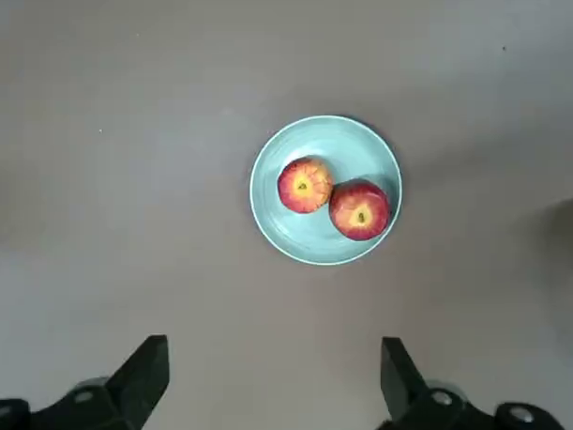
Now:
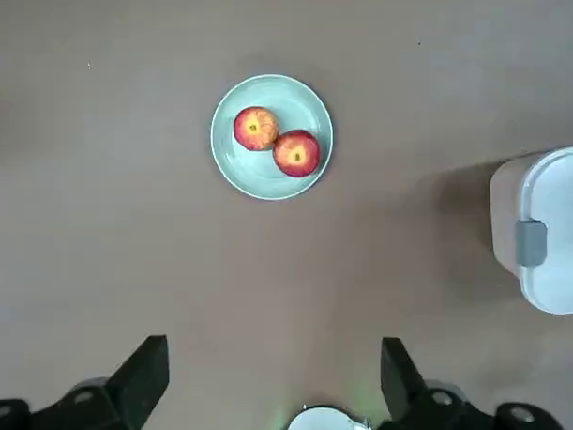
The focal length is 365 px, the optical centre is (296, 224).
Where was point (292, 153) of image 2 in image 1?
[354, 214]
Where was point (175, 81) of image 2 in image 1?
[202, 133]
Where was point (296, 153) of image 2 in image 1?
[360, 213]
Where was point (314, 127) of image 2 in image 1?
[377, 172]
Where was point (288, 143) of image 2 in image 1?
[348, 202]
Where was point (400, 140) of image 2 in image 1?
[488, 177]
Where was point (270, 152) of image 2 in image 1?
[325, 211]
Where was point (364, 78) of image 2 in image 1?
[436, 105]
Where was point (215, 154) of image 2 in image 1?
[256, 216]
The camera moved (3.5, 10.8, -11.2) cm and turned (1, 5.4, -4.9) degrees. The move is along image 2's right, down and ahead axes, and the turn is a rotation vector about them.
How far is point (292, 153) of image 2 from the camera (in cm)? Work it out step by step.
In image 1: (354, 214)
Lens distortion: small
Corrected for the turn = (354, 214) rotated by (-1, -5.4, 4.9) degrees = (320, 224)
Disparity in y = 224 − 153 = 71 px
Pixels from centre = 224 − 224 = 0 px
Depth = (focal length × move down − pixels from centre × move ahead) / disparity = (365 × 10.8 − 0 × (-11.2)) / 71 = (3942 − 0) / 71 = 3942 / 71 = 55.5 cm
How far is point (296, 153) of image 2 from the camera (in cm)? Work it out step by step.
In image 1: (360, 213)
Lens distortion: small
Corrected for the turn = (360, 213) rotated by (-1, -5.4, 4.9) degrees = (325, 223)
Disparity in y = 223 − 153 = 70 px
Pixels from centre = 223 − 224 = -1 px
Depth = (focal length × move down − pixels from centre × move ahead) / disparity = (365 × 10.8 − (-1) × (-11.2)) / 70 = (3942 − 11.2) / 70 = 3930.8 / 70 = 56.2 cm
